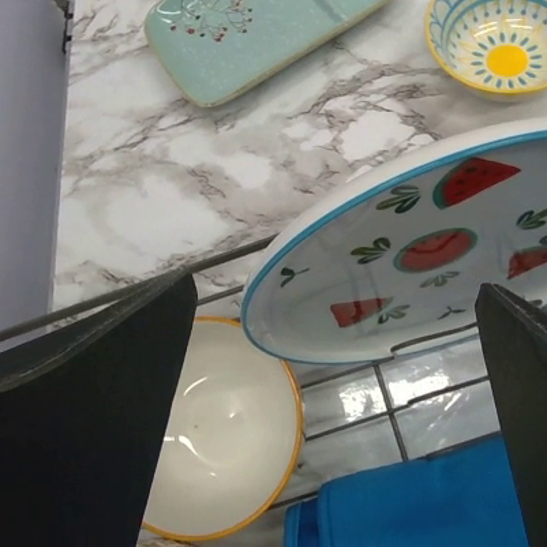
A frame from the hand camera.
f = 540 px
Prompt: which direction does the plate at (x=531, y=206) need to go to line up with the gripper, right or left as seen in the picture?
Response: Left

Prompt: Would the small patterned bowl at (x=516, y=22) have to shift to the right or to the left to be centred horizontally in the shot?
Response: Left

Prompt: Quick check: is the orange-rimmed bowl at (x=233, y=429) on the right side of the gripper?
Response: No

